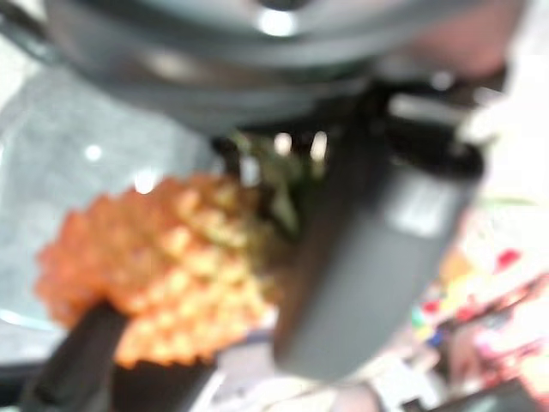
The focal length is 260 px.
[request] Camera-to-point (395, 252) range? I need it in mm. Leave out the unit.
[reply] 52
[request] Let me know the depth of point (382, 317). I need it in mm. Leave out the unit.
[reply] 66
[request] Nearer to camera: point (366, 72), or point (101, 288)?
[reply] point (366, 72)
